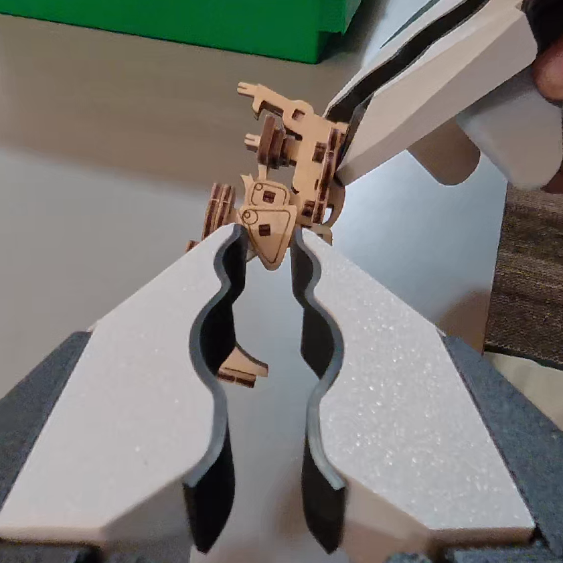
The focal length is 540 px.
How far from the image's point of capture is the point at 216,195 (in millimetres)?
164

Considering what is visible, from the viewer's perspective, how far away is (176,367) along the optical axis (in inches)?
3.42

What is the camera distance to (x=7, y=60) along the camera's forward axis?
36.6 cm

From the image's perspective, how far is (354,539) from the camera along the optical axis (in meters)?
0.073

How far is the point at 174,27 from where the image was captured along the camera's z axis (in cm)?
36.6

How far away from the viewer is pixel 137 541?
6.4cm

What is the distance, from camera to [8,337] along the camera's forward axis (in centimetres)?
22.8

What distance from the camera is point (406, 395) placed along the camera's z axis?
83 mm
